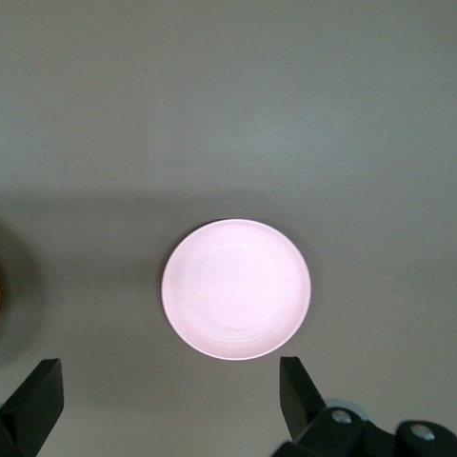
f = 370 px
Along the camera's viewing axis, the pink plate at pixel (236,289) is 515 millimetres out.
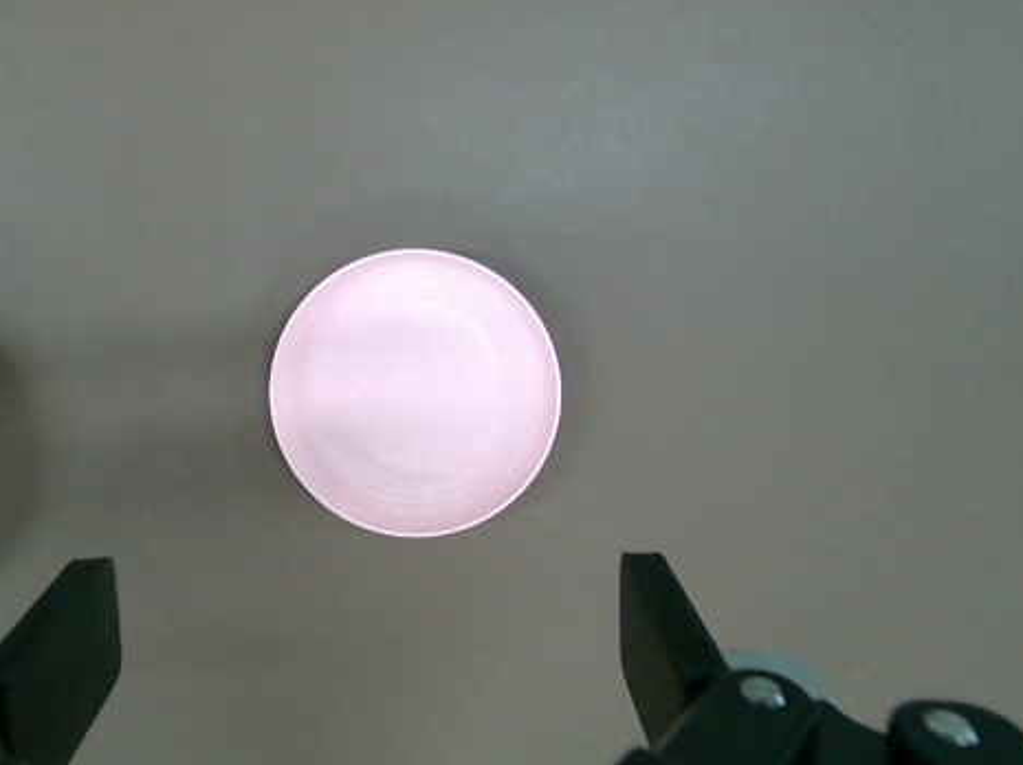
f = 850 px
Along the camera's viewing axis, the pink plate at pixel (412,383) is 597 millimetres out.
